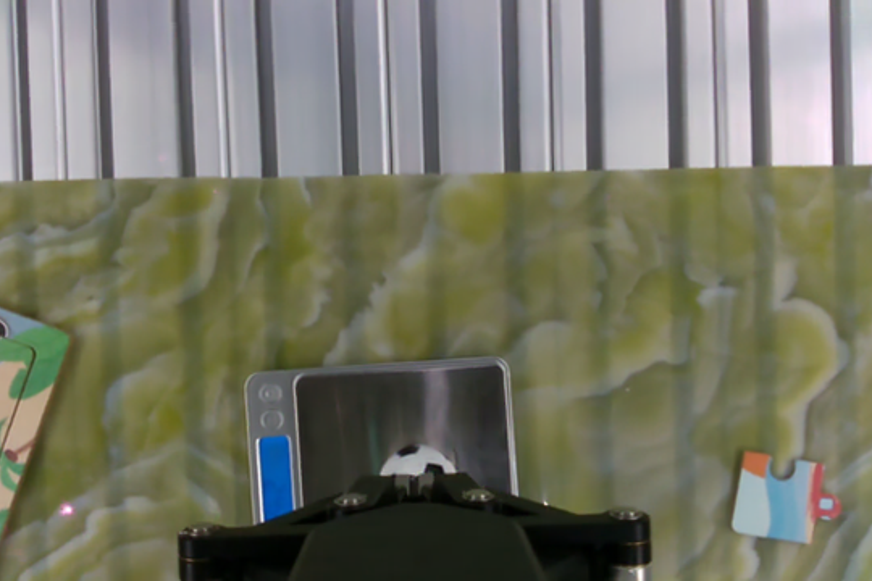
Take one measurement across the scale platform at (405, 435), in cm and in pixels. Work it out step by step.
Actual size ≈ 12.9 cm
Edge pixels: (250, 448), (512, 427)
Size in pixels = √((512 - 250)² + (448 - 427)²) = 263 px
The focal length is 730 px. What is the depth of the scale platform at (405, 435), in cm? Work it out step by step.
Distance = focal length × actual size / size in pixels = 730 × 12.9 / 263 = 35.8 cm
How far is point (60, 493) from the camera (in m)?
0.369
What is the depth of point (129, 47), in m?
0.365
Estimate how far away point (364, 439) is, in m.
0.356
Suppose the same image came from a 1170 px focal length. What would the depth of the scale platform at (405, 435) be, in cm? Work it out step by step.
Distance = focal length × actual size / size in pixels = 1170 × 12.9 / 263 = 57.4 cm
